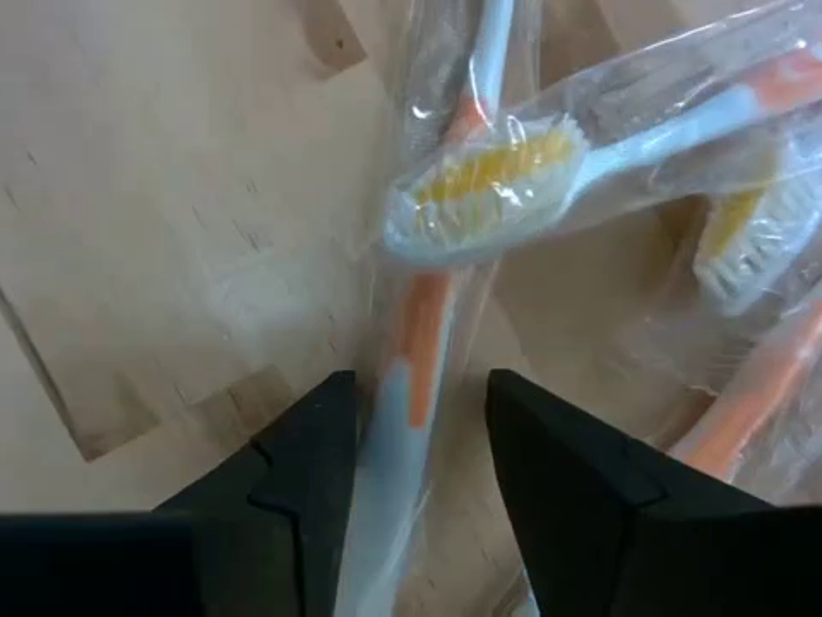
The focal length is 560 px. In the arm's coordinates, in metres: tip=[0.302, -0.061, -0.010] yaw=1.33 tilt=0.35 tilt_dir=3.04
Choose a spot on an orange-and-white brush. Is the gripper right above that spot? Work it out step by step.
Orange-and-white brush: at (427, 326)
Spot straight below the gripper: (434, 399)
Offset right in the picture ~ -0.002 m
Offset up in the picture ~ 0.015 m
Picture right, in the arm's axes = (cos(yaw), sin(yaw)) = (cos(1.33), sin(1.33)) = (0.238, 0.971)
Picture up, in the arm's axes = (-sin(yaw), cos(yaw)) = (-0.971, 0.238)
Move = offset right * picture right + offset up * picture up = -0.002 * (0.238, 0.971) + 0.015 * (-0.971, 0.238) = (-0.015, 0.002) m
Goal = tip + move = (0.302, -0.061) + (-0.015, 0.002) = (0.287, -0.059) m
Distance to move = sqrt((-0.015)**2 + 0.002**2) = 0.015 m
Lined up (within 0.02 m)? 0.015 < 0.02, so yes
